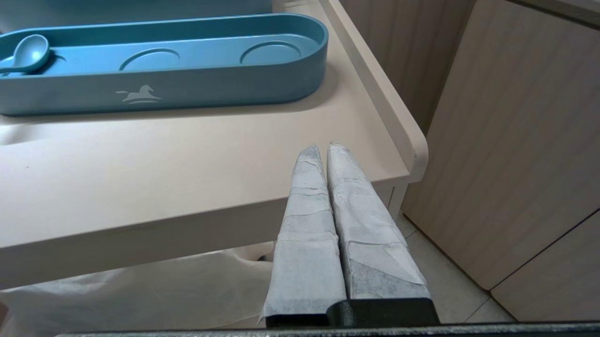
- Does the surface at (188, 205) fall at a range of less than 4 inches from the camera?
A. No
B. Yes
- A
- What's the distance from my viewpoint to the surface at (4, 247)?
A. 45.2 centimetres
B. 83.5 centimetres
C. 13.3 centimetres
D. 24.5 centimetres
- D
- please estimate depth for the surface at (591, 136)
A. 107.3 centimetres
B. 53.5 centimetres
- B
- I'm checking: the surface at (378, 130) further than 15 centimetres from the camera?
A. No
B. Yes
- B
